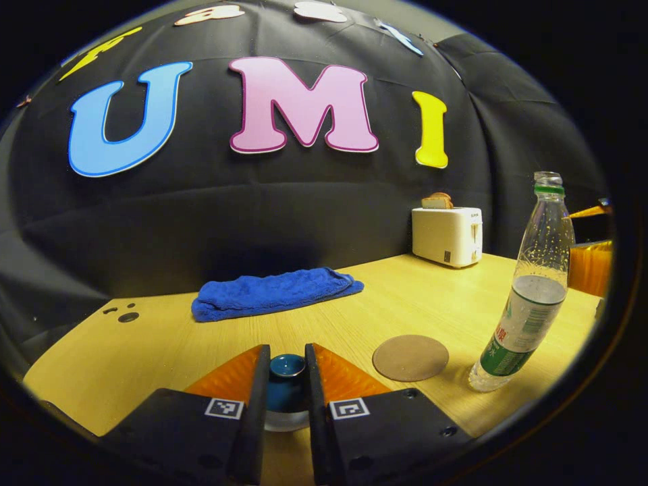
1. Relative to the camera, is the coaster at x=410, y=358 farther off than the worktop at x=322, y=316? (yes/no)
No
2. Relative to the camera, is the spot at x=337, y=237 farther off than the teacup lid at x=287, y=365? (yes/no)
Yes
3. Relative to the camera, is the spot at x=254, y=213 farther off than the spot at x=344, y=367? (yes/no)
Yes
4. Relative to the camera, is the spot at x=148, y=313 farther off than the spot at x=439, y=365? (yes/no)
Yes
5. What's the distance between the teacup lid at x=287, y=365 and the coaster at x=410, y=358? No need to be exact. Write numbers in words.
Seven inches
